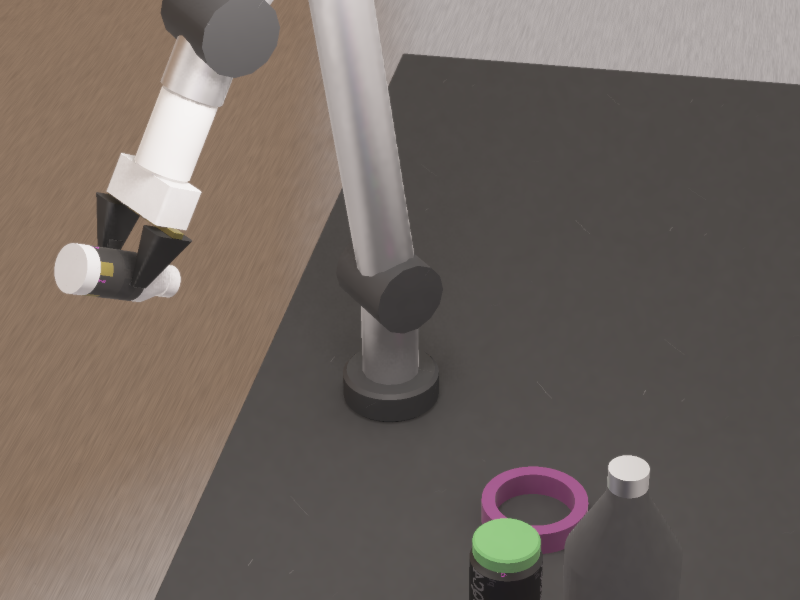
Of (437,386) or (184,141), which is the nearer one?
(184,141)

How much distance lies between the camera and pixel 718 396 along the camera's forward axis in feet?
6.480

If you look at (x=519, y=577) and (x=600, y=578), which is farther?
(x=519, y=577)

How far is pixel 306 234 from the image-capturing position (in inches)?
136.92

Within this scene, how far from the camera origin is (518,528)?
64.73 inches

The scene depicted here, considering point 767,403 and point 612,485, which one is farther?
point 767,403

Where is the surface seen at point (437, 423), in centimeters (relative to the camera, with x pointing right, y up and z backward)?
(3.8, -12.6, -194.3)

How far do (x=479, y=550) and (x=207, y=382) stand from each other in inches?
60.01

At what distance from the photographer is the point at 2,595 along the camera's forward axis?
2.674m

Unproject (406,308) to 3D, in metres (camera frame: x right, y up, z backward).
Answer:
(0.006, -0.008, -1.878)

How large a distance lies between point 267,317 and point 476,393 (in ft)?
4.282

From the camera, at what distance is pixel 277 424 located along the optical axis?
6.380 ft

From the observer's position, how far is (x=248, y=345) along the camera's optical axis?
3182 mm

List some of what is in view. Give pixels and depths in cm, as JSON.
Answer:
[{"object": "jar", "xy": [505, 562], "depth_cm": 161.0}, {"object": "bottle", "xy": [108, 274], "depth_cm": 168.5}]

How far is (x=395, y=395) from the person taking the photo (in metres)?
1.926

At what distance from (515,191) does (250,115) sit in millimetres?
1617

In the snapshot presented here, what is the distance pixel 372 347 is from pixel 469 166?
525 mm

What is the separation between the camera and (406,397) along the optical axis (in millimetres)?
1927
